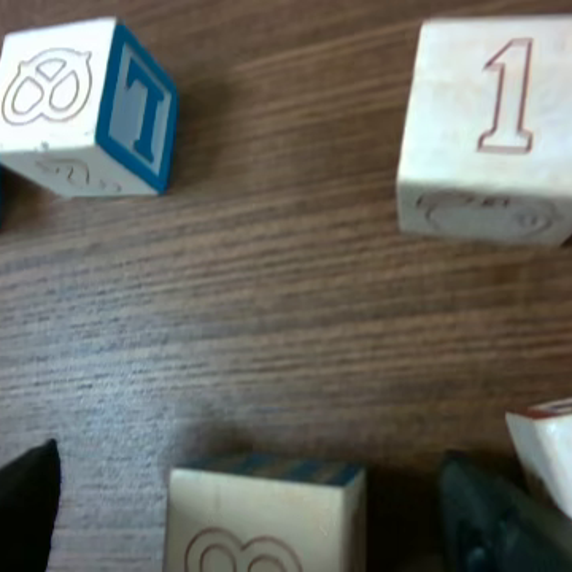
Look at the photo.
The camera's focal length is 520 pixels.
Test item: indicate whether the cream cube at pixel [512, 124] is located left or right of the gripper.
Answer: Right.
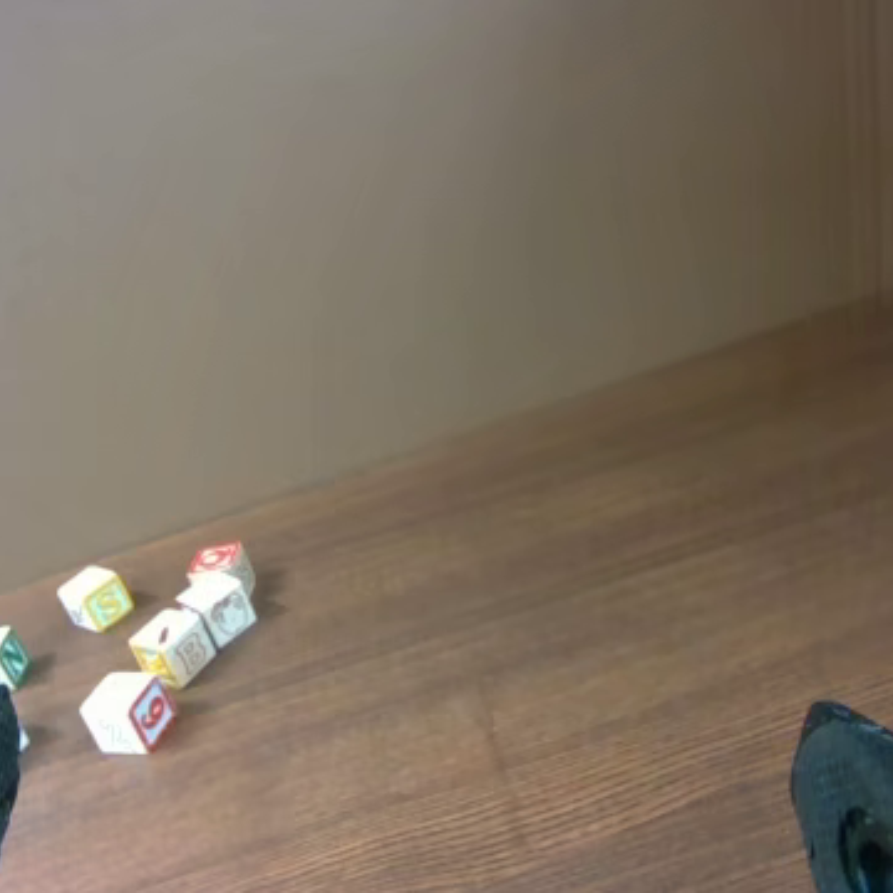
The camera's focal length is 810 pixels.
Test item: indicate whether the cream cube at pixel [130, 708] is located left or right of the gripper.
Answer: Left.
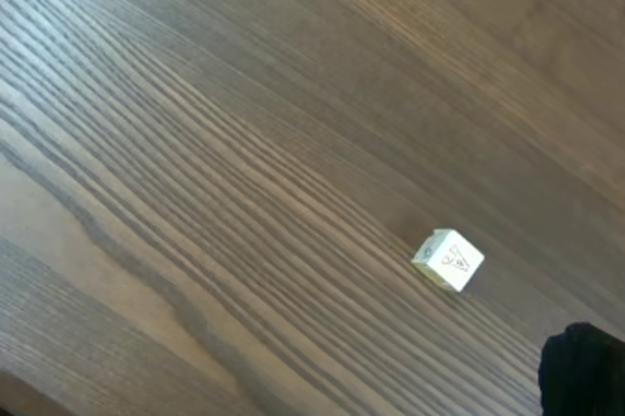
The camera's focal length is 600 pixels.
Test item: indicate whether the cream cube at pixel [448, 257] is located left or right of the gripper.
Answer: Right.
